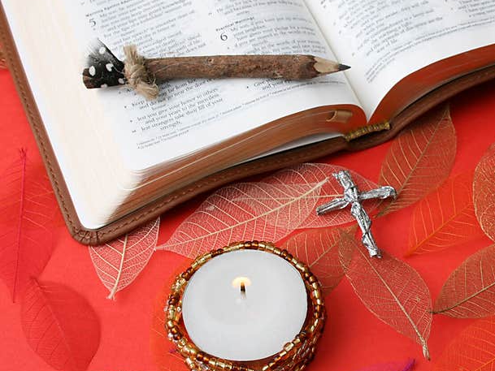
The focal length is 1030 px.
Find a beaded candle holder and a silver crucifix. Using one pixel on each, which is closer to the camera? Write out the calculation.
Beaded candle holder: at (254, 368), depth ≈ 30.8 cm
Silver crucifix: at (358, 207), depth ≈ 34.9 cm
Depths: 30.8 < 34.9
Closer: beaded candle holder
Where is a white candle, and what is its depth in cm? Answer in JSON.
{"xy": [245, 304], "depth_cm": 30.7}
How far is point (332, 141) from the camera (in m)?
0.371
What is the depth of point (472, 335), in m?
0.327
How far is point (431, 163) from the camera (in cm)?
36.9
